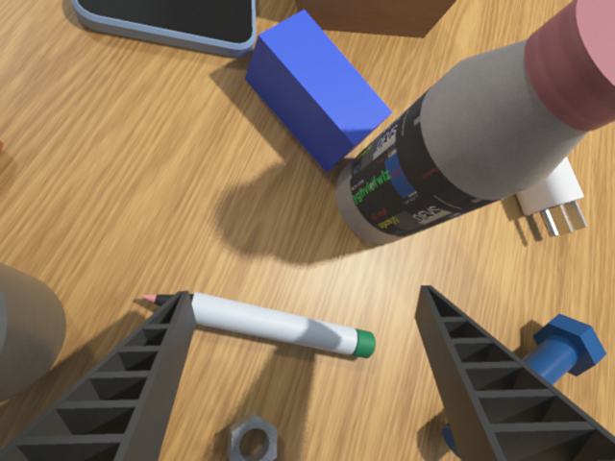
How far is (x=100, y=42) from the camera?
0.156 meters

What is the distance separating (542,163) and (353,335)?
90 mm

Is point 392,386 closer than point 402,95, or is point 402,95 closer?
point 392,386

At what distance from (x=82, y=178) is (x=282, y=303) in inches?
3.57

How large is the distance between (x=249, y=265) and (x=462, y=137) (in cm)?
9.2

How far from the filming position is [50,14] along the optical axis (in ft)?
0.497

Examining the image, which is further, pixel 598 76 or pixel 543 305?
pixel 543 305

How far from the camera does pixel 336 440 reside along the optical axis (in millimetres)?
148

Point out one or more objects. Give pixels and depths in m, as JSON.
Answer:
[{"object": "bolt", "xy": [556, 354], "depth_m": 0.174}, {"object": "bottle", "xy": [486, 128], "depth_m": 0.100}, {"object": "nut", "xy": [241, 427], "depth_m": 0.130}, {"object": "marker", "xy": [276, 325], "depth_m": 0.140}, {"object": "block", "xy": [314, 89], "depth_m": 0.152}, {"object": "plug", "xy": [553, 199], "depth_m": 0.195}]

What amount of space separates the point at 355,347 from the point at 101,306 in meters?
0.095

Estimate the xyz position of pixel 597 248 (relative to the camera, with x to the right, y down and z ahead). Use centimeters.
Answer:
(17.9, 1.1, 23.2)

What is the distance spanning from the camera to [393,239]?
0.171m

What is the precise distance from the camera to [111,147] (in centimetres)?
14.7

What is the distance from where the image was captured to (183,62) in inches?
6.55

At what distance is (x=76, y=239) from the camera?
0.135 metres

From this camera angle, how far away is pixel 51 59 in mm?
147

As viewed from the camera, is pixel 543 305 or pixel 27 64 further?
pixel 543 305

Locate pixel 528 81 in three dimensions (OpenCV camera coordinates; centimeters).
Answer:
(5.4, -3.7, 9.2)
